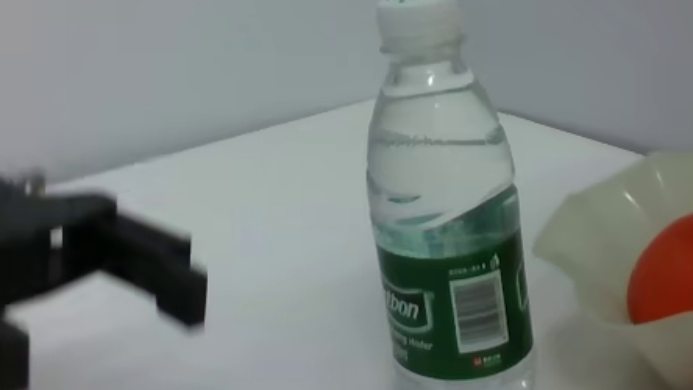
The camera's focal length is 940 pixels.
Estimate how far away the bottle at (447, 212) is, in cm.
37.0
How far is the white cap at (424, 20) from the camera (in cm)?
34.5
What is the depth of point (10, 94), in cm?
80.1
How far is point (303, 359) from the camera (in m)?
0.464
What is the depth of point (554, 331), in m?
0.455
